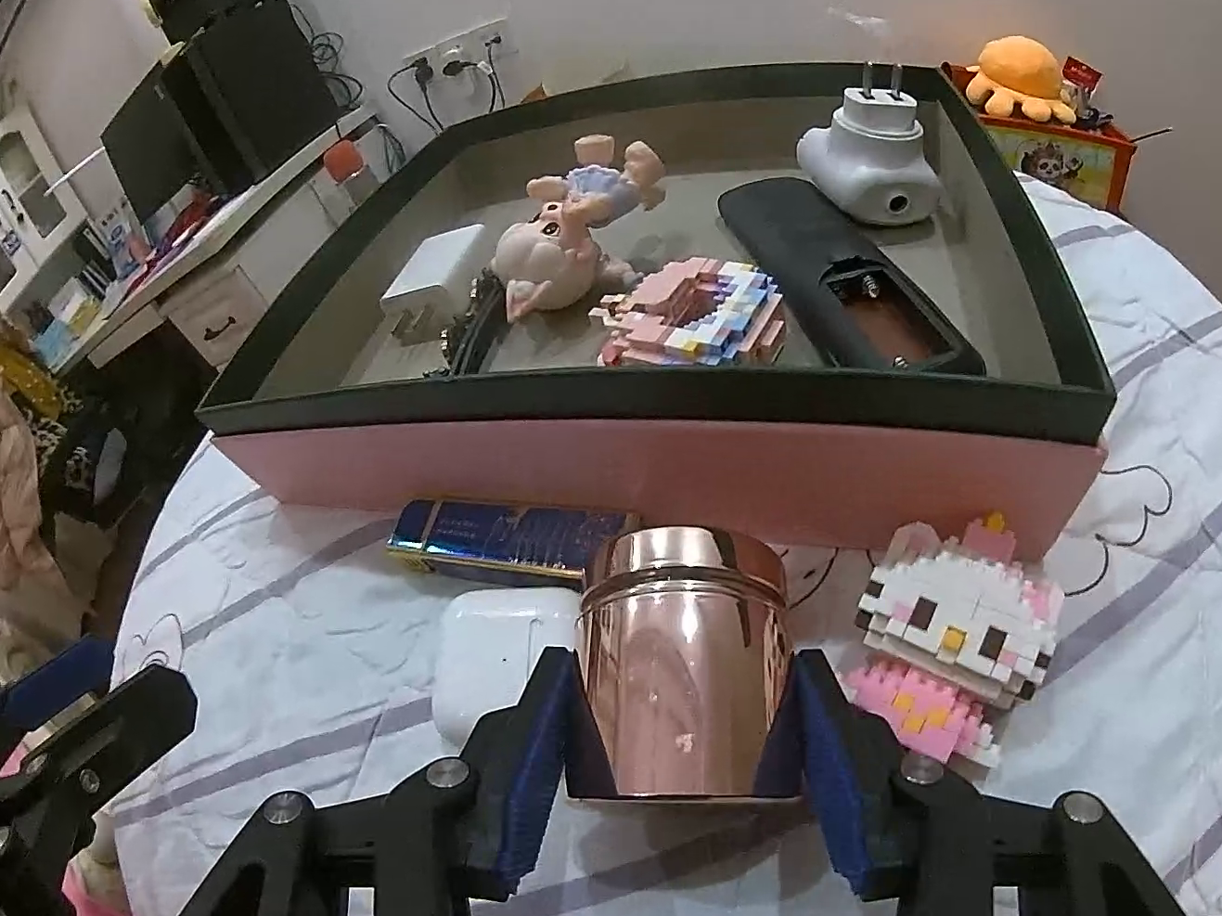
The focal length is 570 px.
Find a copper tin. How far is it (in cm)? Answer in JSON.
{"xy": [682, 657], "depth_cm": 9.7}
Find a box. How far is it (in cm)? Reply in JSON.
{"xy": [654, 467], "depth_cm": 13.0}
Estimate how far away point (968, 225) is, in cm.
18.3
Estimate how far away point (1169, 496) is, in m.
0.124
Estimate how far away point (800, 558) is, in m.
0.144
